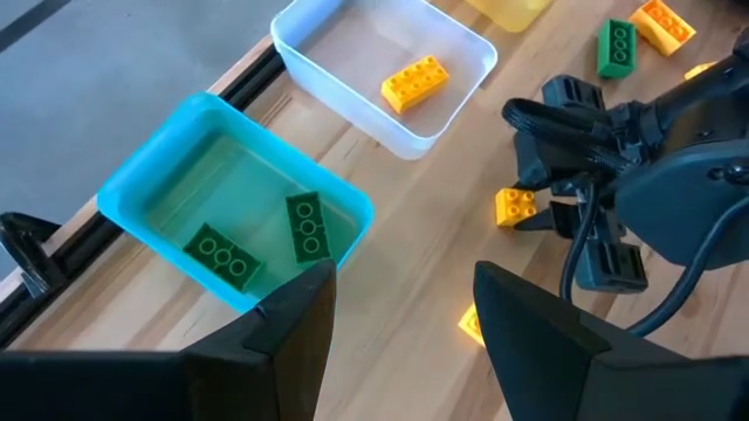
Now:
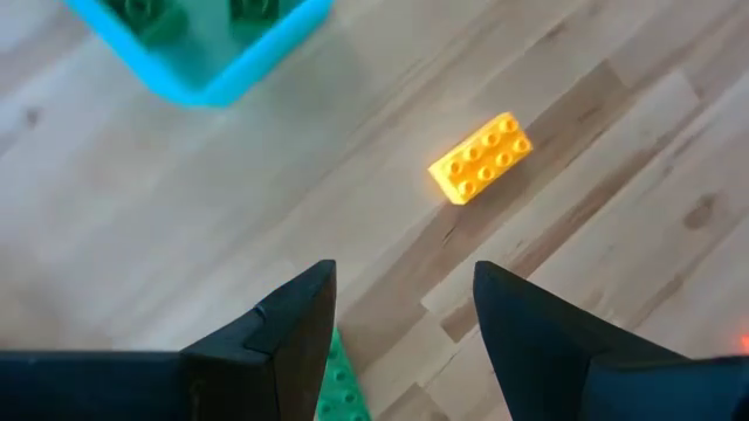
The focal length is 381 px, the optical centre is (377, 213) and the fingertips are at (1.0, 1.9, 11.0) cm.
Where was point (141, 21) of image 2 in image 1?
[241, 279]
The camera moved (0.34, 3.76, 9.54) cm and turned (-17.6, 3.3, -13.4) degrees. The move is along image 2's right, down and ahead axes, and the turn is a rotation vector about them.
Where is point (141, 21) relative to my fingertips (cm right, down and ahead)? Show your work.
Match in image 1: (241, 279)
Lens distortion: small
Without the rotation = (241, 279) rotated by (17.6, -3.3, 13.4) degrees = (217, 125)
Disparity in y = 125 - 21 = 104 px
Pixels from centre = 125 - 213 = -88 px
Depth = (focal length * move down - pixels from centre * move ahead) / disparity = (381 * 3.76 - (-88) * 9.54) / 104 = (1432.56 - (-839.52)) / 104 = 2272.08 / 104 = 21.8 cm
Right of the camera ~ -13.7 cm
Down from the camera ~ -11.2 cm
Offset = (right, down, depth) - fingertips = (-13.7, -11.2, 21.8) - (1.0, 1.9, 11.0) = (-14.7, -13.1, 10.8) cm
Would closing now pinch that exact spot? no
